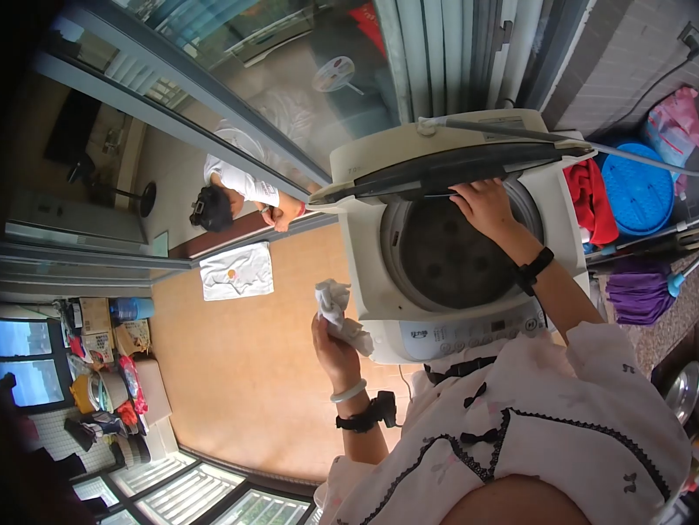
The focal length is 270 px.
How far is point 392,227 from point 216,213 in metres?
0.744

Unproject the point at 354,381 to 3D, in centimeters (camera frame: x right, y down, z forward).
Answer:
(0.4, 19.6, 41.3)

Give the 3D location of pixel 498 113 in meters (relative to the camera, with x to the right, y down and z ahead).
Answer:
(0.313, -0.327, 0.449)

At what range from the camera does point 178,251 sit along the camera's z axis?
5.863 feet

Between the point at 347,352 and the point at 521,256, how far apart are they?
327 mm

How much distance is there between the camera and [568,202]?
0.418m

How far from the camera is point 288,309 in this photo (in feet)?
5.081

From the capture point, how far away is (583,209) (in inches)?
18.94

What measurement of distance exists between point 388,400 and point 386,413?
0.091ft

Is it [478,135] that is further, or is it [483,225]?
[478,135]

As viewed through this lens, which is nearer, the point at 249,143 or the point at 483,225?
the point at 483,225

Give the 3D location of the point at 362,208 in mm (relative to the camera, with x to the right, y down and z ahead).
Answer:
(28, -119, 582)

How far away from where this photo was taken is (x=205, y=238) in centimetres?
170.6

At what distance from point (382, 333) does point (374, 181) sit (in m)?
0.306

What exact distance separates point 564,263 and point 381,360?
18.08 inches

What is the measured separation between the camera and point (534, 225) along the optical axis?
522 millimetres

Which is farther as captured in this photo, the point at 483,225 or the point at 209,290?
the point at 209,290

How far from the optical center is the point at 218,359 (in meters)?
1.586

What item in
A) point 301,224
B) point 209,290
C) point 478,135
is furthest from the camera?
point 209,290

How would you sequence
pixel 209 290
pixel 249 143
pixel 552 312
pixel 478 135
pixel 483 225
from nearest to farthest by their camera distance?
pixel 552 312, pixel 483 225, pixel 478 135, pixel 249 143, pixel 209 290

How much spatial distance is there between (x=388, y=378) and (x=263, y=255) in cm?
99.7

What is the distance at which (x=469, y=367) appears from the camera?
0.388m

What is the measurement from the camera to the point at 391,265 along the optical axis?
24.67 inches
